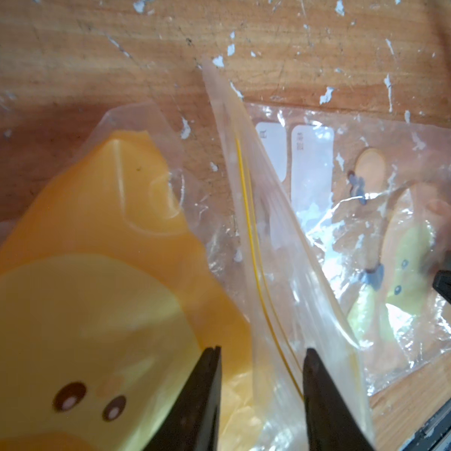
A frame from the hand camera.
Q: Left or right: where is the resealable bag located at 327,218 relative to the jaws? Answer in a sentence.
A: The side of the gripper that the resealable bag located at 327,218 is on is the right.
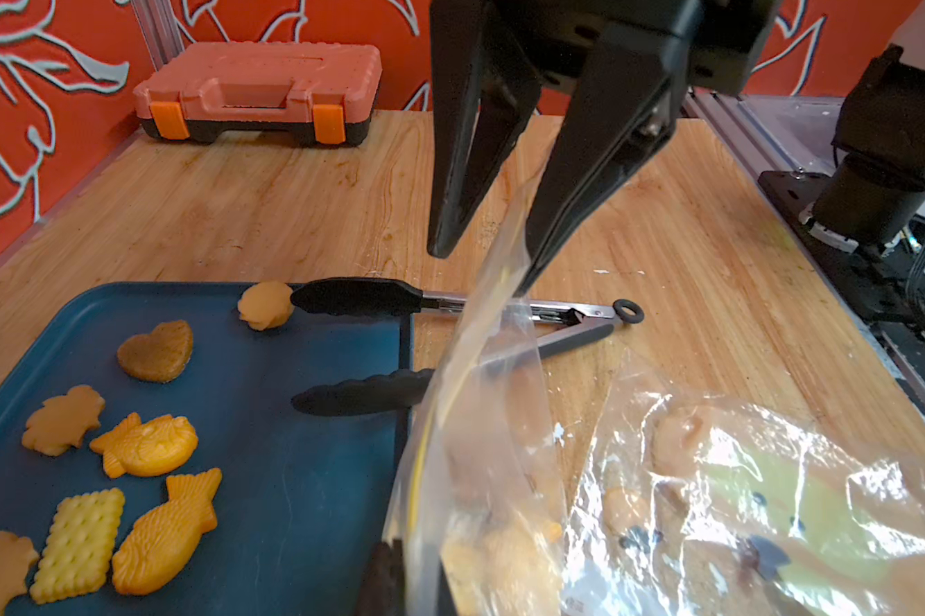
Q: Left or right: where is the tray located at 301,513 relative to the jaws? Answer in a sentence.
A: The side of the gripper that the tray located at 301,513 is on is the left.
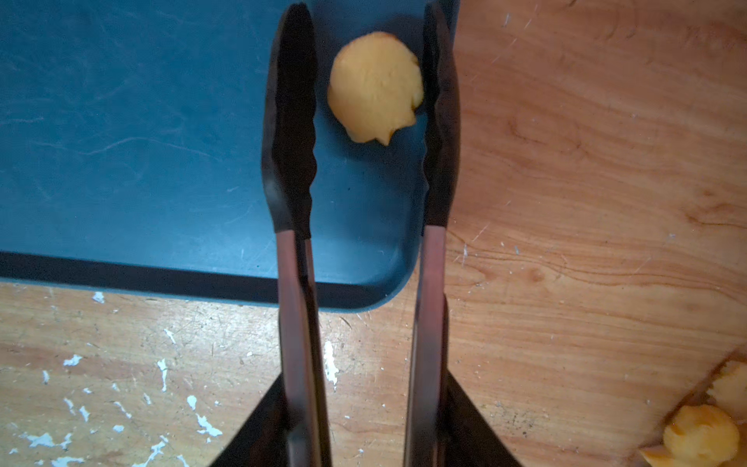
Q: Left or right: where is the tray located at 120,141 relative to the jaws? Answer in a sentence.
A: The side of the gripper that the tray located at 120,141 is on is the left.
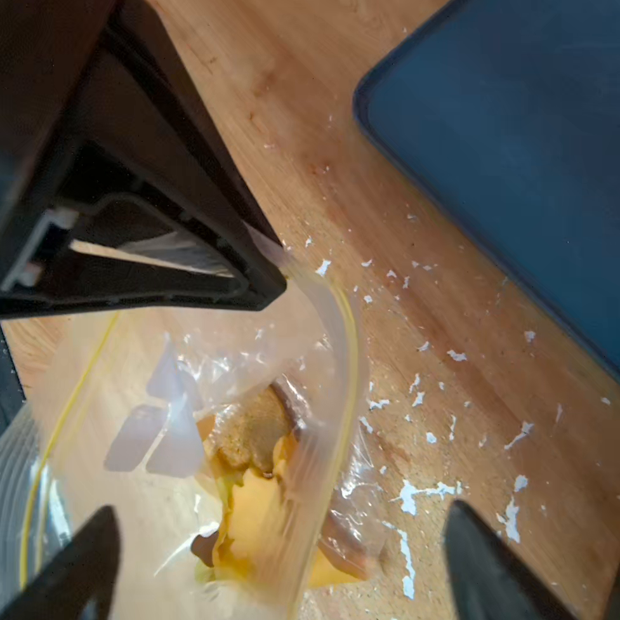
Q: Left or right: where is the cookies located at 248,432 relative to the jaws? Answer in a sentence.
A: The side of the gripper that the cookies located at 248,432 is on is the left.
